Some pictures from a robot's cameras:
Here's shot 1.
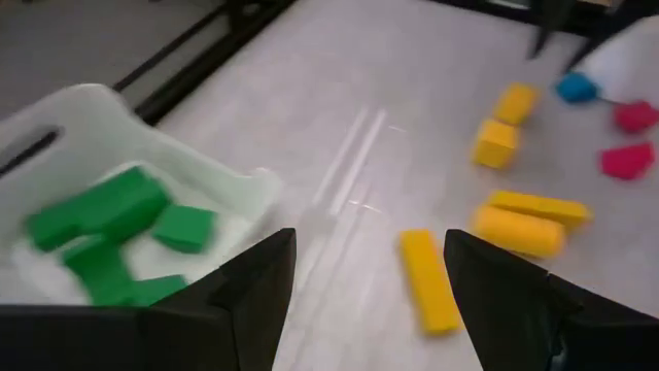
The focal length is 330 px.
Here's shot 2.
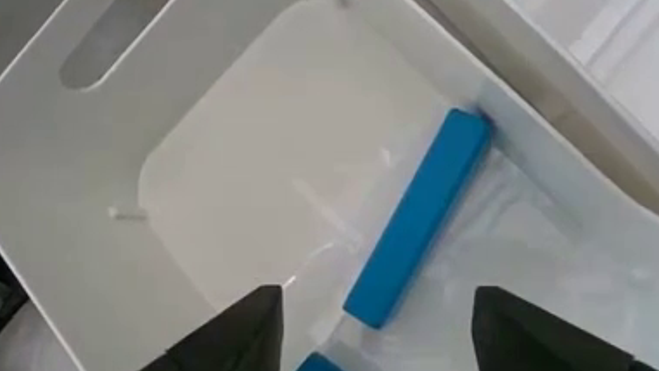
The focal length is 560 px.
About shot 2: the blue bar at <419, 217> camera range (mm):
188
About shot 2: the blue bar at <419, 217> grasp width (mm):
16
